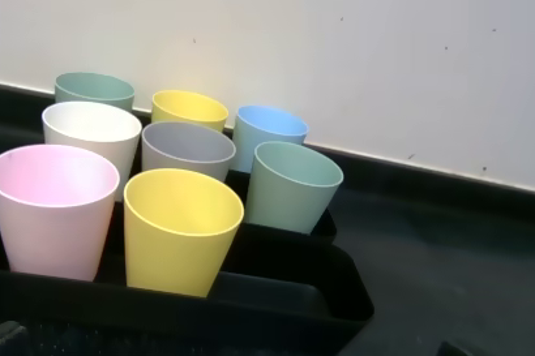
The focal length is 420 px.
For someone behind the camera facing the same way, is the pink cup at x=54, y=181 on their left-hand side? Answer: yes
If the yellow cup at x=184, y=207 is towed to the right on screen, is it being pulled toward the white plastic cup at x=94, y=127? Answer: no
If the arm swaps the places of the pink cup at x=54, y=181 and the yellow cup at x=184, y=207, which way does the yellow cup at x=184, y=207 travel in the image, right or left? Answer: left
